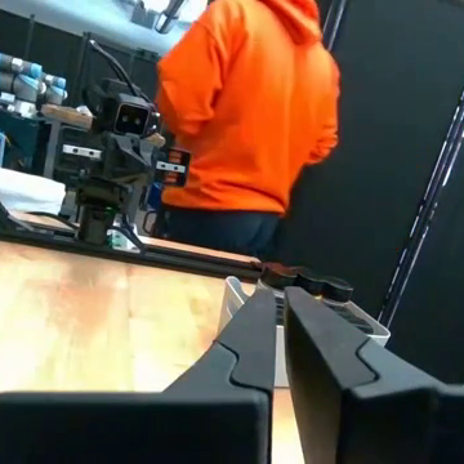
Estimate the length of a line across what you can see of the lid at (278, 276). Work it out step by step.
Physical size ~ 4.4 cm
Endpoints: (262, 270), (293, 283)
Apparent size = sqrt((293 - 262)**2 + (283 - 270)**2) = 34 px
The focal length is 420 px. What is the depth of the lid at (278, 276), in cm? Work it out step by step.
Depth = focal length * physical size / apparent size = 420 * 4.4 / 34 = 54.4 cm
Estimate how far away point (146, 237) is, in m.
0.904
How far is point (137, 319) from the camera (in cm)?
55.7
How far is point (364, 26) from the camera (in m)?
1.355
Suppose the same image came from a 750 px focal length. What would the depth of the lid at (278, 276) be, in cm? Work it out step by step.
Depth = focal length * physical size / apparent size = 750 * 4.4 / 34 = 97.1 cm
